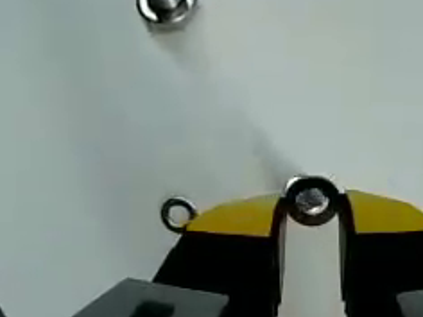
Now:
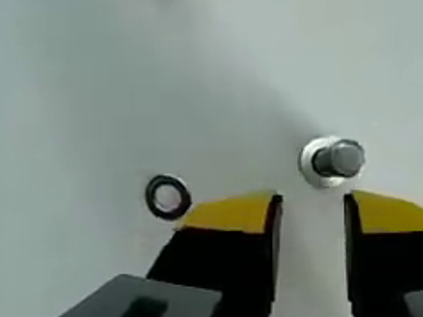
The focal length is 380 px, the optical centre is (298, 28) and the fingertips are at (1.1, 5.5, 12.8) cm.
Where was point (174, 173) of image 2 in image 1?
[185, 197]
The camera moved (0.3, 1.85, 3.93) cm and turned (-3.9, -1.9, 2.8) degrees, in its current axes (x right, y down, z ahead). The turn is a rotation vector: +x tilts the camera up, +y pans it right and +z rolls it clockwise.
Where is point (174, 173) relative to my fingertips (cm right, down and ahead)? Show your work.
Match in image 1: (185, 197)
Lens distortion: large, but it has little effect on this depth
With the camera's turn undone = (185, 197) rotated by (3.9, 1.9, -2.8) degrees = (209, 170)
Parallax in x = 209 − 174 = 35 px
Pixels from centre = 209 − 298 = -89 px
Depth = (focal length × move right − pixels from centre × move ahead) ÷ parallax = (380 × 0.3 − (-89) × 3.93) ÷ 35 = (114 − (-349.77)) ÷ 35 = 463.77 ÷ 35 = 13.3 cm
Right of the camera ≈ -4.8 cm
Down from the camera ≈ 5.6 cm
Offset = (right, down, depth) − fingertips = (-4.8, 5.6, 13.3) − (1.1, 5.5, 12.8) = (-5.9, 0.1, 0.5) cm
Between the fingers? no
